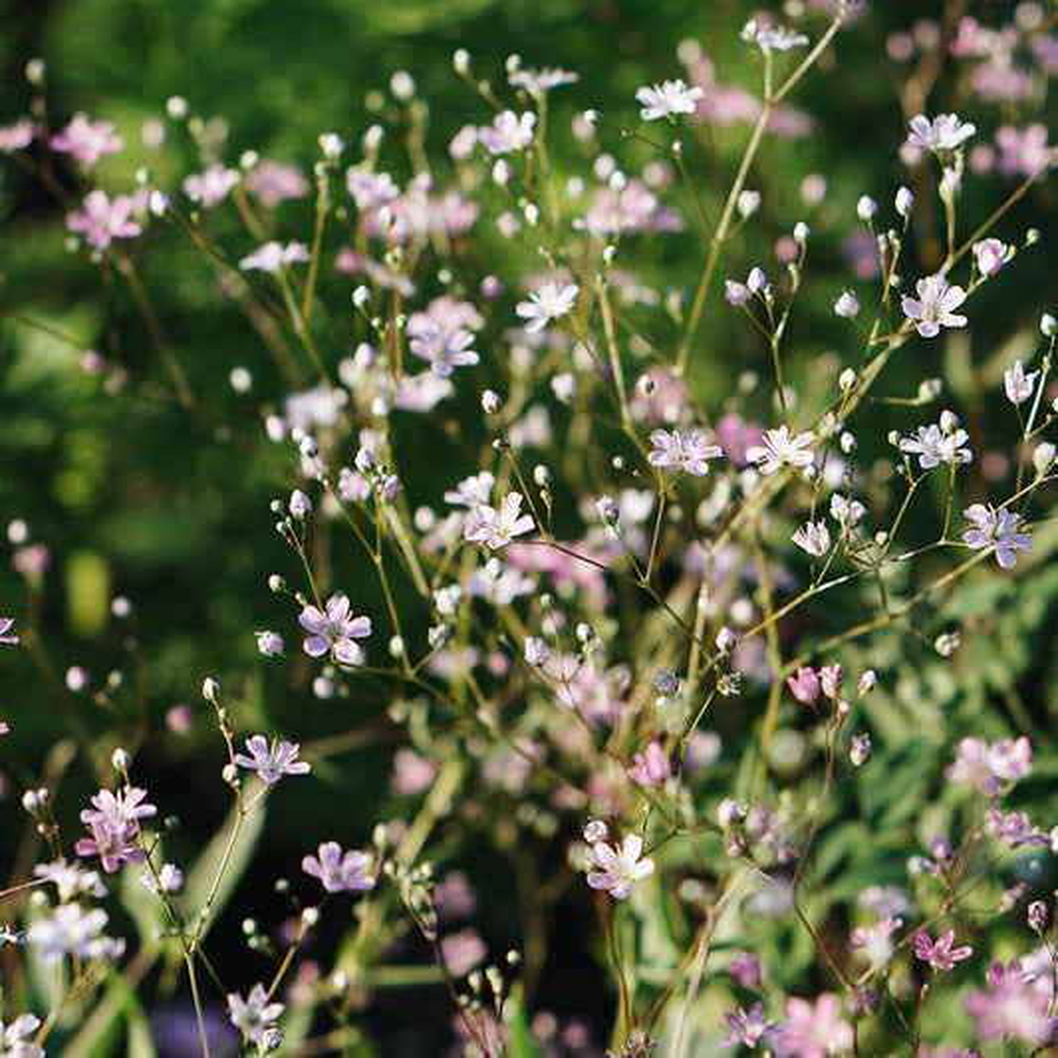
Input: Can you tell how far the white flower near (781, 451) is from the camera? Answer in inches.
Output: 9.5 in
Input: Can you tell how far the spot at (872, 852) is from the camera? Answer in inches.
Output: 11.2 in
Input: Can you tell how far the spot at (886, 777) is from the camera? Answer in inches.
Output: 11.2 in
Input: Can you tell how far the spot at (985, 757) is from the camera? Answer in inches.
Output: 9.8 in
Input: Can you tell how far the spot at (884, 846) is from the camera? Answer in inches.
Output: 11.3 in
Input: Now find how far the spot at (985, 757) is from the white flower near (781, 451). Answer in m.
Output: 0.056 m
